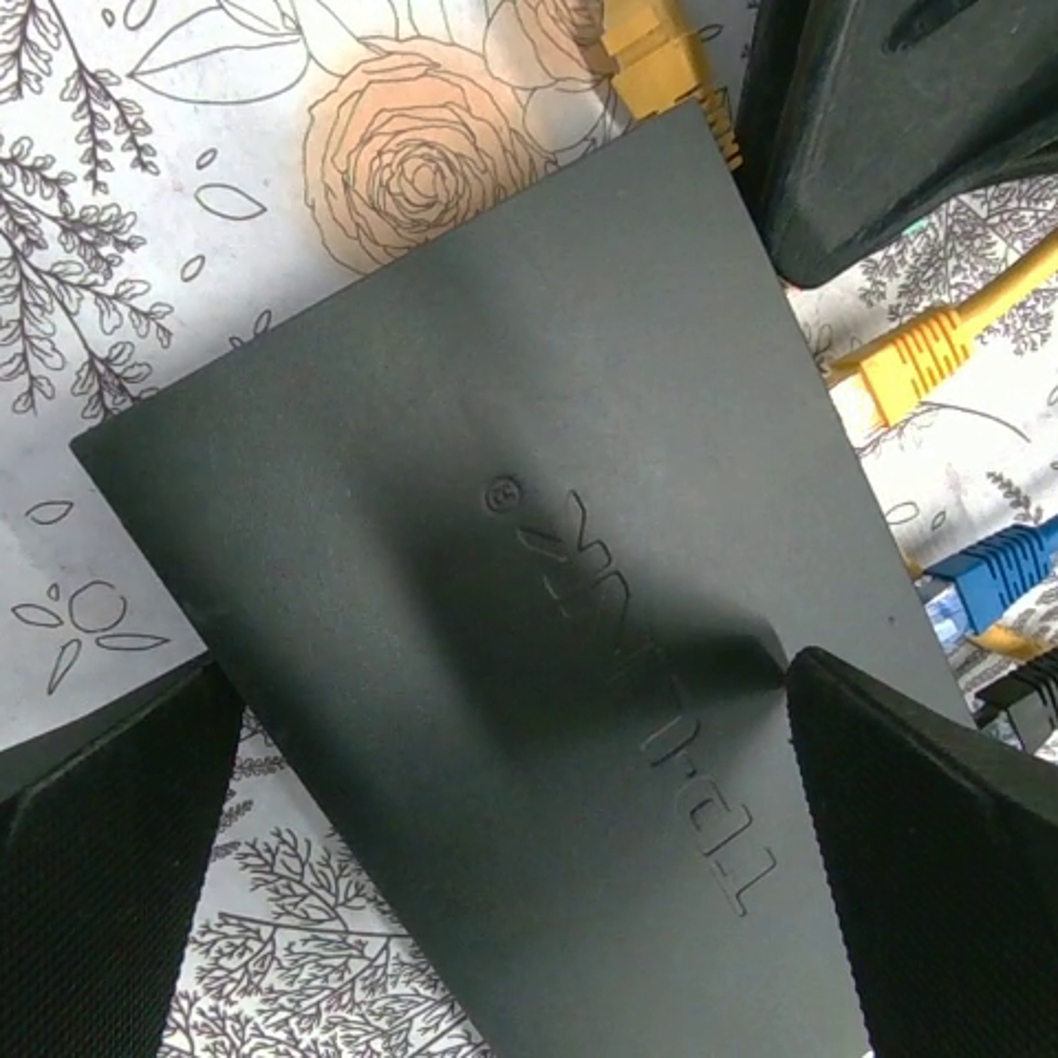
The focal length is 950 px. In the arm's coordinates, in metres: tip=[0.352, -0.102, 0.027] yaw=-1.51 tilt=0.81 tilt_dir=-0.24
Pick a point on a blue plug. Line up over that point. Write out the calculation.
Blue plug: pixel (984, 578)
Going straight down, the gripper lands at: (519, 658)
Error right in the picture ≈ 0.089 m
Error up in the picture ≈ 0.009 m
Picture right, in the arm's axes = (cos(yaw), sin(yaw)) = (cos(-1.51), sin(-1.51)) = (0.061, -0.998)
Picture up, in the arm's axes = (-sin(yaw), cos(yaw)) = (0.998, 0.061)
Move = error right * picture right + error up * picture up = 0.089 * (0.061, -0.998) + 0.009 * (0.998, 0.061) = (0.014, -0.088) m
Goal = tip + move = (0.352, -0.102) + (0.014, -0.088) = (0.366, -0.190) m
Length of the move = sqrt(0.014^2 + (-0.088)^2) = 0.089 m
Already lined up (within 0.02 m)? 0.089 >= 0.02, so no
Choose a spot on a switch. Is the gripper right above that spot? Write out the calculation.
Switch: pixel (521, 574)
Going straight down, the gripper lands at: (519, 658)
Error right in the picture ≈ -0.002 m
Error up in the picture ≈ 0.015 m
Picture right, in the arm's axes = (cos(yaw), sin(yaw)) = (cos(-1.51), sin(-1.51)) = (0.061, -0.998)
Picture up, in the arm's axes = (-sin(yaw), cos(yaw)) = (0.998, 0.061)
Move = error right * picture right + error up * picture up = -0.002 * (0.061, -0.998) + 0.015 * (0.998, 0.061) = (0.015, 0.003) m
Goal = tip + move = (0.352, -0.102) + (0.015, 0.003) = (0.367, -0.099) m
Length of the move = sqrt(0.015^2 + 0.003^2) = 0.015 m
Lined up (within 0.02 m)? 0.015 < 0.02, so yes
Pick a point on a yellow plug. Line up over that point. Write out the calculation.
Yellow plug: pixel (913, 364)
Going straight down, the gripper lands at: (519, 658)
Error right in the picture ≈ 0.070 m
Error up in the picture ≈ 0.047 m
Picture right, in the arm's axes = (cos(yaw), sin(yaw)) = (cos(-1.51), sin(-1.51)) = (0.061, -0.998)
Picture up, in the arm's axes = (-sin(yaw), cos(yaw)) = (0.998, 0.061)
Move = error right * picture right + error up * picture up = 0.070 * (0.061, -0.998) + 0.047 * (0.998, 0.061) = (0.051, -0.067) m
Goal = tip + move = (0.352, -0.102) + (0.051, -0.067) = (0.403, -0.169) m
Length of the move = sqrt(0.051^2 + (-0.067)^2) = 0.084 m
Already lined up (within 0.02 m)? 0.084 >= 0.02, so no
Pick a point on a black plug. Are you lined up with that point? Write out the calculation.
Black plug: pixel (1039, 688)
Going straight down, the gripper lands at: (519, 658)
Error right in the picture ≈ 0.104 m
Error up in the picture ≈ -0.013 m
Picture right, in the arm's axes = (cos(yaw), sin(yaw)) = (cos(-1.51), sin(-1.51)) = (0.061, -0.998)
Picture up, in the arm's axes = (-sin(yaw), cos(yaw)) = (0.998, 0.061)
Move = error right * picture right + error up * picture up = 0.104 * (0.061, -0.998) + (-0.013) * (0.998, 0.061) = (-0.007, -0.105) m
Goal = tip + move = (0.352, -0.102) + (-0.007, -0.105) = (0.345, -0.207) m
Length of the move = sqrt((-0.007)^2 + (-0.105)^2) = 0.105 m
Lined up (within 0.02 m)? 0.105 >= 0.02, so no
